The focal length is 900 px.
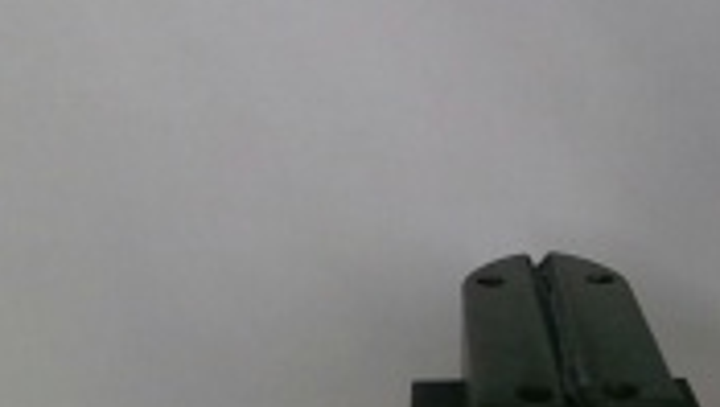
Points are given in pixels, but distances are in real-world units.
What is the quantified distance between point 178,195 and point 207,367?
29mm

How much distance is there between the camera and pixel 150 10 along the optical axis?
6.10 inches

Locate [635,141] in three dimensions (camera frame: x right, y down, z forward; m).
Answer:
(0.045, -0.010, 0.141)

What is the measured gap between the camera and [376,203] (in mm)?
149

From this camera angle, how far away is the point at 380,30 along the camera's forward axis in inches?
5.84

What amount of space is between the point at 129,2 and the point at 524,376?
0.339 ft

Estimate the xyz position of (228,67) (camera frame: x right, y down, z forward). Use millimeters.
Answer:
(-21, -22, 153)

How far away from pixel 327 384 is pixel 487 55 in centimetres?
6.0

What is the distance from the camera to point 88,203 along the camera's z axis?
0.16m

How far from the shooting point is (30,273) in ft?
0.52

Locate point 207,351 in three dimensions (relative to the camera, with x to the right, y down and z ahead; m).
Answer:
(-0.025, 0.025, 0.153)

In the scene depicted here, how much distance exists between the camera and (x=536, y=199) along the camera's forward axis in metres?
0.14

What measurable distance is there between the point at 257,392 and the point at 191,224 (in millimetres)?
30

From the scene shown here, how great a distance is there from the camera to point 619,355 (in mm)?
84

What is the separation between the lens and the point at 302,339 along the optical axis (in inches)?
5.94

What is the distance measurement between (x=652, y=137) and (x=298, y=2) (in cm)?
6.2

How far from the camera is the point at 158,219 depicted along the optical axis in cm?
15.5
